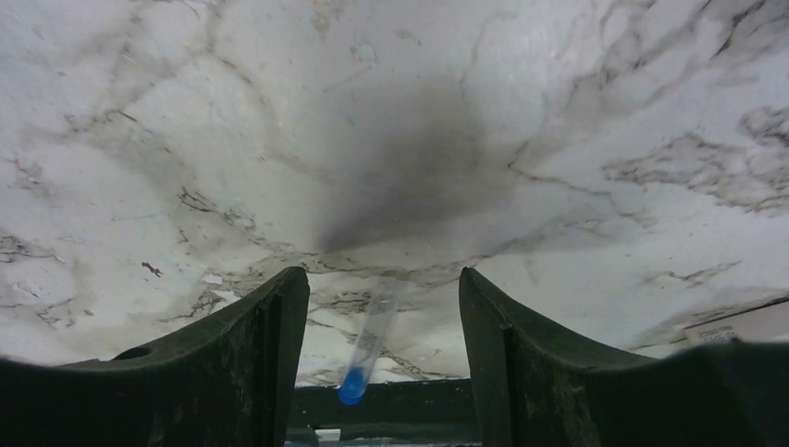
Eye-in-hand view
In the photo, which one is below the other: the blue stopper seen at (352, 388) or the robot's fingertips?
the blue stopper seen at (352, 388)
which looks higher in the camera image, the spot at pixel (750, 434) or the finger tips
the finger tips
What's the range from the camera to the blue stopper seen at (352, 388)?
20.5 centimeters
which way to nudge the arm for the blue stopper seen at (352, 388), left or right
left
